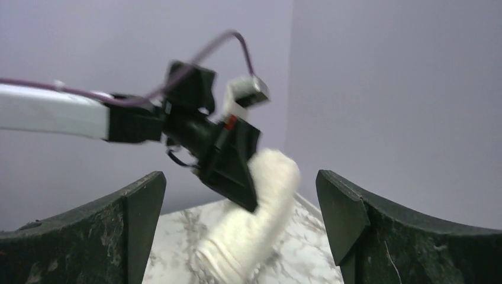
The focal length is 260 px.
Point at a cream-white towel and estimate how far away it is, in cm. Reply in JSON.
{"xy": [235, 245], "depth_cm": 28.3}
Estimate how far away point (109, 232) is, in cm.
8.9
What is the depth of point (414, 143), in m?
0.525
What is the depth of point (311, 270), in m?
0.602
